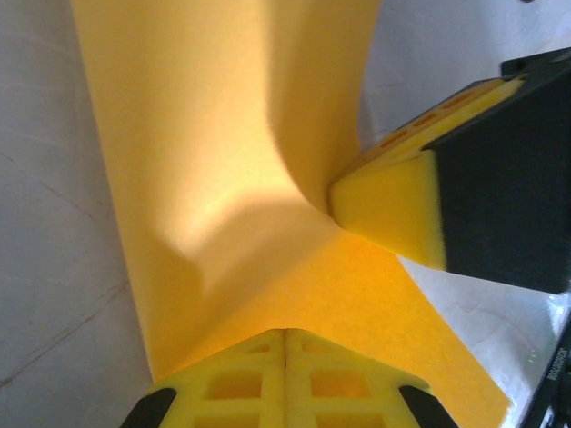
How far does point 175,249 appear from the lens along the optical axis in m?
0.088

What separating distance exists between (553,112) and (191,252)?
9.3 centimetres

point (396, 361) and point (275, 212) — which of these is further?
point (396, 361)

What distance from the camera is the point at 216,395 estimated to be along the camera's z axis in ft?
0.230

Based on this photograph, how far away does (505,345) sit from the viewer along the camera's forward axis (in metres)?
0.255

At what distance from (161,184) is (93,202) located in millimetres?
15

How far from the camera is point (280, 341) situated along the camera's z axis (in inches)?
3.24

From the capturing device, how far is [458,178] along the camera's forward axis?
3.57 inches

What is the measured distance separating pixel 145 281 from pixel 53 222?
0.024 metres

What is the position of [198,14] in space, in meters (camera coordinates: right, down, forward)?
(-0.022, -0.050, 0.089)

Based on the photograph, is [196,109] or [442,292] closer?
[196,109]

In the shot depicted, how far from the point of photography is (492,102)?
0.311 ft

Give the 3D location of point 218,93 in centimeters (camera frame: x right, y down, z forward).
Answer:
(-1.7, -3.2, 9.3)

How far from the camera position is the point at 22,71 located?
6.7 centimetres

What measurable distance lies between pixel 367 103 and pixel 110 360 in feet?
0.385

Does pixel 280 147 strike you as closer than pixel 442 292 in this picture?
Yes

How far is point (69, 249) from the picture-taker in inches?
2.89

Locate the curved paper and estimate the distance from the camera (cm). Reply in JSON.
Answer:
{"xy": [225, 132], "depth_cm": 9.5}
